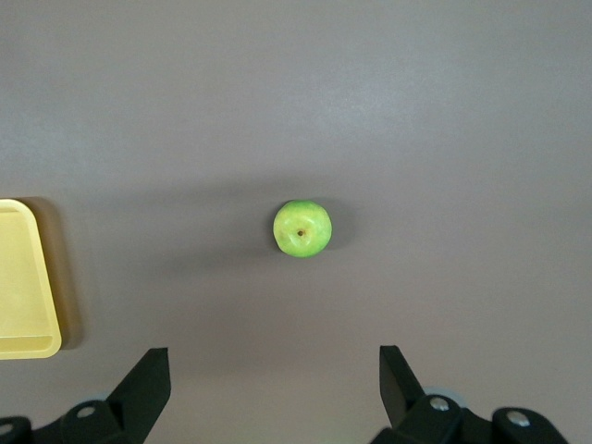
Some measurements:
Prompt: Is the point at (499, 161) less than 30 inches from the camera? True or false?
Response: true

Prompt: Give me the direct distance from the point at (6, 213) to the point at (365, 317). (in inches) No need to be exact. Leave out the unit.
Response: 23

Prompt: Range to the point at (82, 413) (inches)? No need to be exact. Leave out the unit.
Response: 4

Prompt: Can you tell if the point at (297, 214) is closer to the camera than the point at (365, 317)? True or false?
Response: true

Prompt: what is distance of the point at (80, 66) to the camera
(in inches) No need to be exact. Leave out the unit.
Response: 20

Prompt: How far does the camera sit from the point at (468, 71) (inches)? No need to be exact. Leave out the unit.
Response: 19

